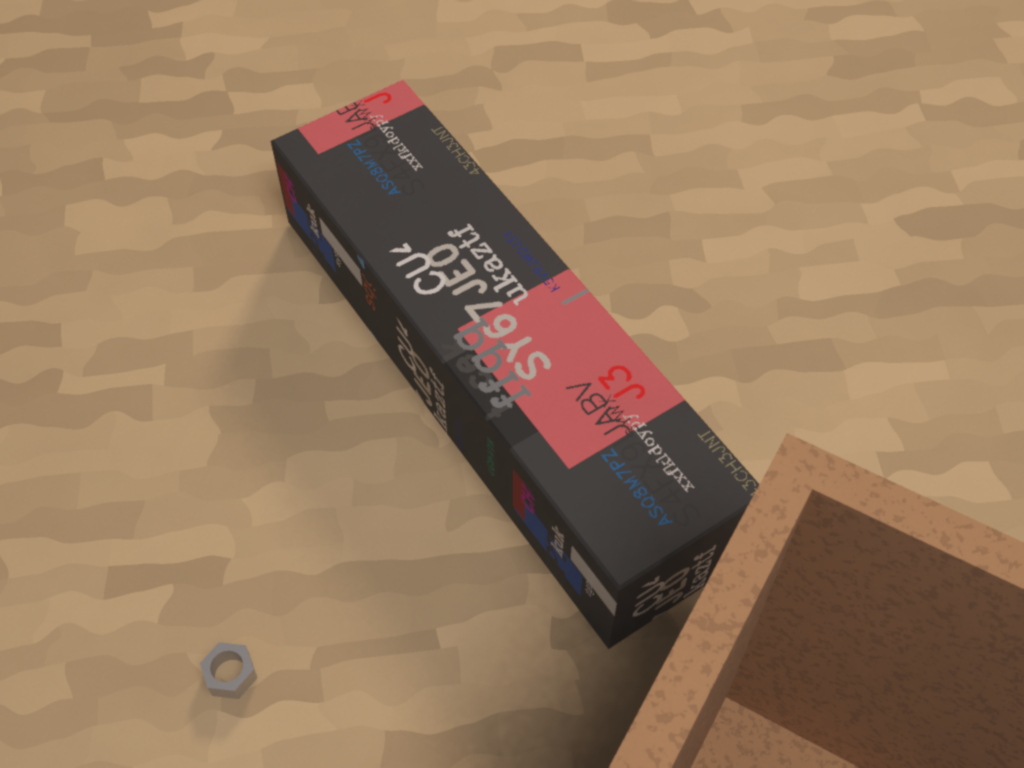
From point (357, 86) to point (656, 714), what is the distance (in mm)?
312

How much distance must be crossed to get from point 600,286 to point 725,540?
11.2 cm

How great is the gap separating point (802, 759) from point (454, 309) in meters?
0.154

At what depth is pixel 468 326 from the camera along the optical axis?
36.4 centimetres

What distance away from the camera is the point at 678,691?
0.738ft

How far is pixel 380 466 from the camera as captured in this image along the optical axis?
15.22 inches

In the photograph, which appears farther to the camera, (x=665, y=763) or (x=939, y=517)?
(x=939, y=517)

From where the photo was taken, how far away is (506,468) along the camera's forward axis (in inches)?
13.96

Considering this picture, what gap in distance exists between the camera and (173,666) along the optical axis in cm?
35.2

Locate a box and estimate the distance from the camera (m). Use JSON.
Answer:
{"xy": [515, 360], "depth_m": 0.358}

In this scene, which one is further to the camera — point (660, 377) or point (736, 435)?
point (736, 435)

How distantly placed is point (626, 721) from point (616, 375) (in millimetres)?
93

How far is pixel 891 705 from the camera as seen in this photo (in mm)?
298

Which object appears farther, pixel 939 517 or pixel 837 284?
pixel 837 284

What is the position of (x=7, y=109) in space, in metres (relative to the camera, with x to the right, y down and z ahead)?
(-0.183, -0.099, 0.467)

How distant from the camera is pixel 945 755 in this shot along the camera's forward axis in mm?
303

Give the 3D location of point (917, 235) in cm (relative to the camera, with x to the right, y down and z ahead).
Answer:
(13.7, -5.0, 43.6)

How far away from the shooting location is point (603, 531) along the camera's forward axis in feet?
1.081
